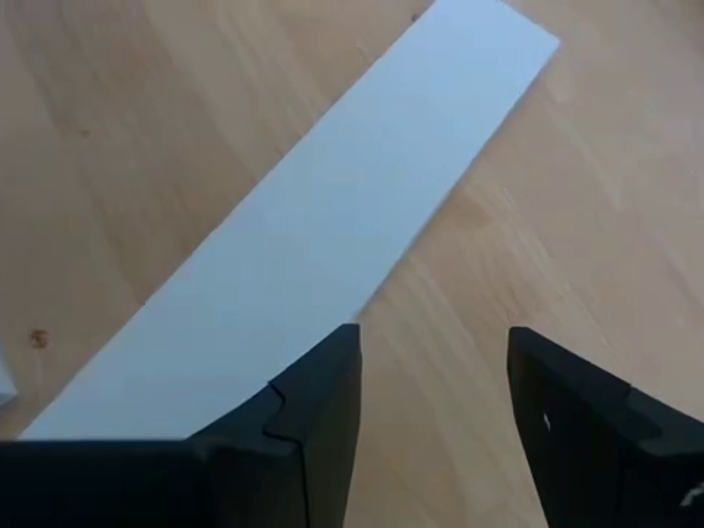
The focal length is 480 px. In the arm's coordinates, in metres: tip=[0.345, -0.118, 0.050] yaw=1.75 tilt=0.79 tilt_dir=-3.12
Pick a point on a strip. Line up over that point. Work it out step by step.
Strip: pixel (280, 277)
Spot straight below the gripper: (388, 386)
Gap right in the picture ≈ -0.038 m
Gap up in the picture ≈ 0.033 m
Picture right, in the arm's axes = (cos(yaw), sin(yaw)) = (cos(1.75), sin(1.75)) = (-0.178, 0.984)
Picture up, in the arm's axes = (-sin(yaw), cos(yaw)) = (-0.984, -0.178)
Move = gap right × picture right + gap up × picture up = -0.038 × (-0.178, 0.984) + 0.033 × (-0.984, -0.178) = (-0.026, -0.043) m
Goal = tip + move = (0.345, -0.118) + (-0.026, -0.043) = (0.319, -0.161) m
Length of the move = √((-0.026)² + (-0.043)²) = 0.050 m
Lined up before the move (within 0.02 m)? 0.050 ≥ 0.02, so no
